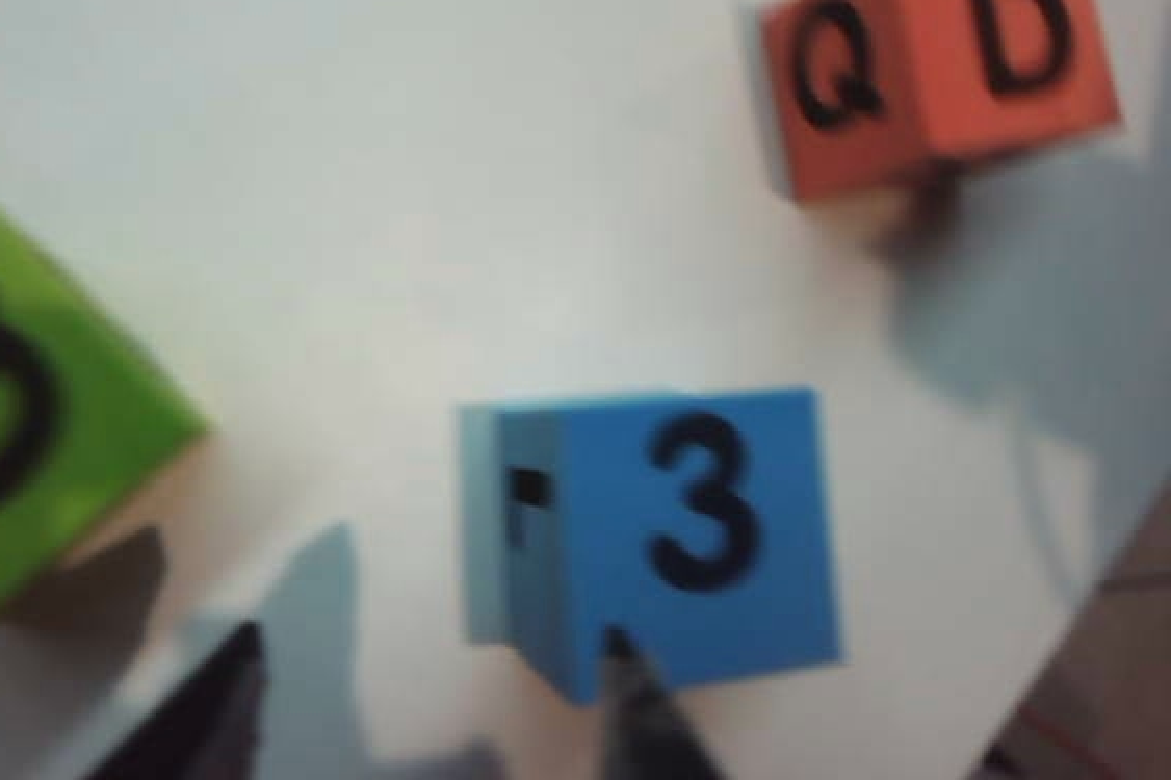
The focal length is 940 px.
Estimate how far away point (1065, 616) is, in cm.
24.1
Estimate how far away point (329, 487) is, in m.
0.198
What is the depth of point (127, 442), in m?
0.143
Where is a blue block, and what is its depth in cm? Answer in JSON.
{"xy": [664, 514], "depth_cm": 16.4}
